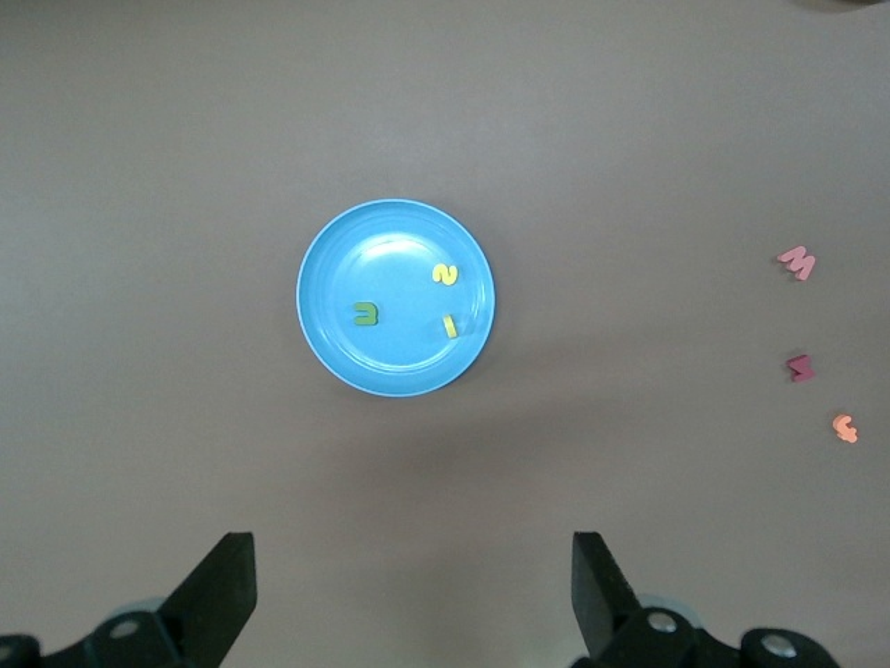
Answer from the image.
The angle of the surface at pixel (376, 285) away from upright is 89 degrees.
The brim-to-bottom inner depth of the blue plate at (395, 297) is 2.0 centimeters.
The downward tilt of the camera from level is 81 degrees.
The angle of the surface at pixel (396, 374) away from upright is 58 degrees.
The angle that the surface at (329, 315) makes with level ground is 23 degrees.
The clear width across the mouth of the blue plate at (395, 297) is 18.5 centimeters.
